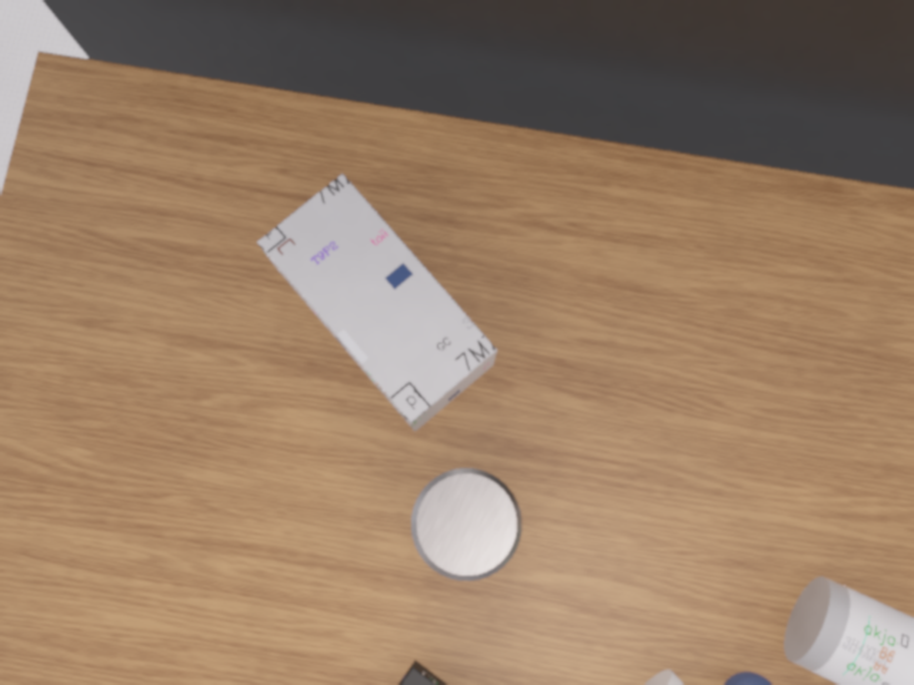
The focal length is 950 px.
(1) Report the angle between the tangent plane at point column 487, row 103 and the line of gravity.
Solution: Approx. 0°
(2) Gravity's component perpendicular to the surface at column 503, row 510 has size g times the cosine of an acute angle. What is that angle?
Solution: Approx. 0°
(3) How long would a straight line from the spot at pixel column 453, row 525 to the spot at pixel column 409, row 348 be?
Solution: Approx. 5.2 inches
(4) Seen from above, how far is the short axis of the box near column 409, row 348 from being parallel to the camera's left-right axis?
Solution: Approx. 41°
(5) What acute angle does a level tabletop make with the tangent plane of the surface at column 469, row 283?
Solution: Approx. 0°
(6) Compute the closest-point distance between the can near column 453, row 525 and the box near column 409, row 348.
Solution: Approx. 1.7 inches
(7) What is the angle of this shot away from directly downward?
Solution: Approx. 10°
